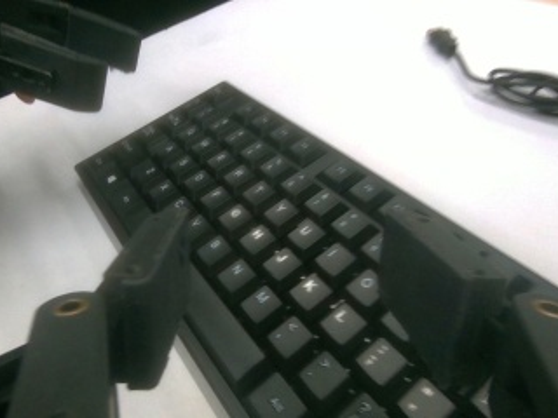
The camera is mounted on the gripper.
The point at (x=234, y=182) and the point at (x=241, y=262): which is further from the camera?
The point at (x=234, y=182).
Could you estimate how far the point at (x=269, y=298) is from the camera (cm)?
16.2 centimetres.
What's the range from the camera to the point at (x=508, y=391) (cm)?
6.6 centimetres.
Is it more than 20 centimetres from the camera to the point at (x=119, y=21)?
Yes.
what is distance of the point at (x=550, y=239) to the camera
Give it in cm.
19.2 centimetres.
